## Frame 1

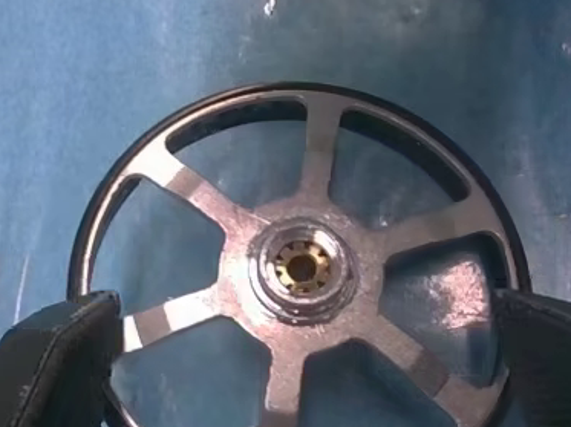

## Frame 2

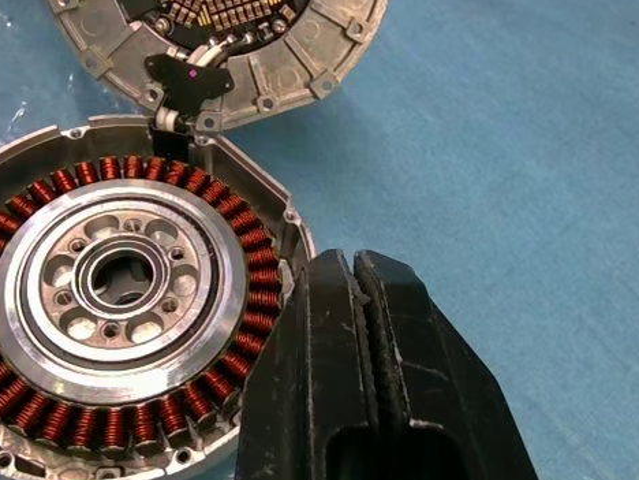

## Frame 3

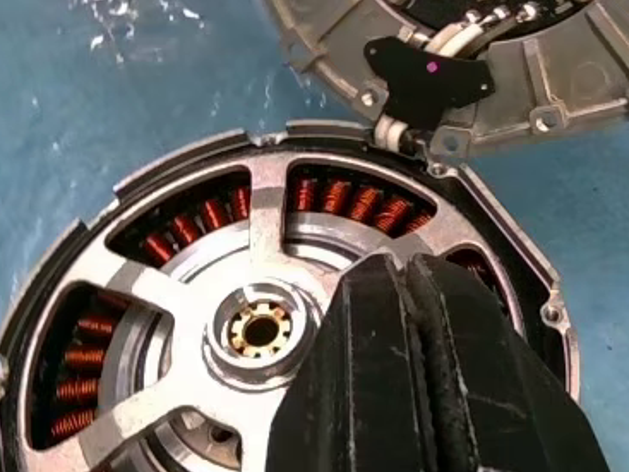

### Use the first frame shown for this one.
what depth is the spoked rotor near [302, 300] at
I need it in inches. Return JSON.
{"value_in": 4.3}

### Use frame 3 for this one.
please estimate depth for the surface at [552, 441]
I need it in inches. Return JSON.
{"value_in": 2.4}

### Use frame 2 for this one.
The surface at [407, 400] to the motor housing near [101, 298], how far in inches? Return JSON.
{"value_in": 4.0}

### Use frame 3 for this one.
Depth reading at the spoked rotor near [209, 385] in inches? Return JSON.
{"value_in": 3.7}

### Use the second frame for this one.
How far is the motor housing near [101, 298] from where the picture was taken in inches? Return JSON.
{"value_in": 5.4}

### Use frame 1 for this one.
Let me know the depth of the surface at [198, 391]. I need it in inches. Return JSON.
{"value_in": 5.0}

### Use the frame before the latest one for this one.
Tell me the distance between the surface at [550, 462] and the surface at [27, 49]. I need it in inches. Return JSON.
{"value_in": 8.8}

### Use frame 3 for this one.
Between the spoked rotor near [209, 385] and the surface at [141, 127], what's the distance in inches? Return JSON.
{"value_in": 4.4}

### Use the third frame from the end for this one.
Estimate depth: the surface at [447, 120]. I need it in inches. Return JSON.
{"value_in": 5.3}

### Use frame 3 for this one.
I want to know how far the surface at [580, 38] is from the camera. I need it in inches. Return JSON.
{"value_in": 4.3}

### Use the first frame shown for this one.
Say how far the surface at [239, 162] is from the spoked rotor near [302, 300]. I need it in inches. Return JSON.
{"value_in": 1.6}

